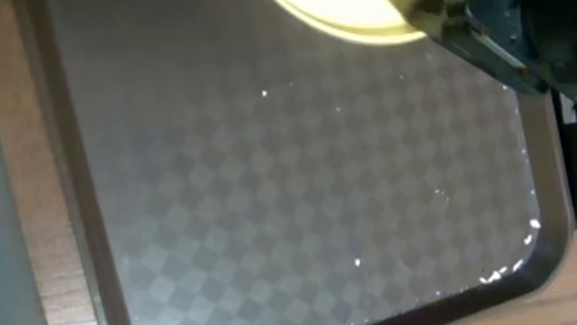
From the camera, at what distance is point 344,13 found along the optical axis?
1.115ft

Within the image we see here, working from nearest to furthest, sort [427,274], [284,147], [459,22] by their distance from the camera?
[459,22], [284,147], [427,274]

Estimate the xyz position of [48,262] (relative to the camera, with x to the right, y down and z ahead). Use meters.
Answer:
(-0.123, 0.051, 0.285)

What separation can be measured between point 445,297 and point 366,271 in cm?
5.8

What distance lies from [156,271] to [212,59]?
120mm

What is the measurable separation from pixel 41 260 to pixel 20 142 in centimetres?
6.1

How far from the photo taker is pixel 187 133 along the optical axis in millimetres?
311

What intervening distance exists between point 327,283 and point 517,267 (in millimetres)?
135

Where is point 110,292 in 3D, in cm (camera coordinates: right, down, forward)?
(-9.4, 6.8, 29.5)

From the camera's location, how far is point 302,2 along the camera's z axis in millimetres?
329

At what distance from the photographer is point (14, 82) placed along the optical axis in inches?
11.13

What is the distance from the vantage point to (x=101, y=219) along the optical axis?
29.4cm

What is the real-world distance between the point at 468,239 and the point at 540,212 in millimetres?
58

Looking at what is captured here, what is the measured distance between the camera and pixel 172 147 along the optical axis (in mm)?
308

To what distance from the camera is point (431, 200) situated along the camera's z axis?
36.0 cm

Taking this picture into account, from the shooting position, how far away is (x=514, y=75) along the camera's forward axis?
277 mm

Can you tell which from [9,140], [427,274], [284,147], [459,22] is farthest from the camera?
[427,274]

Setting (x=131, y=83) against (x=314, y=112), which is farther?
(x=314, y=112)

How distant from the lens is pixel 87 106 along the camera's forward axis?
0.294m

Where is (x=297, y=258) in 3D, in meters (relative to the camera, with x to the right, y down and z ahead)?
(0.005, 0.056, 0.330)

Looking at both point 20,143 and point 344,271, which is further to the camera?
point 344,271

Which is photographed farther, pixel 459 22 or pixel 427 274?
pixel 427 274

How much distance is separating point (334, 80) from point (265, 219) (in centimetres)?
9.1
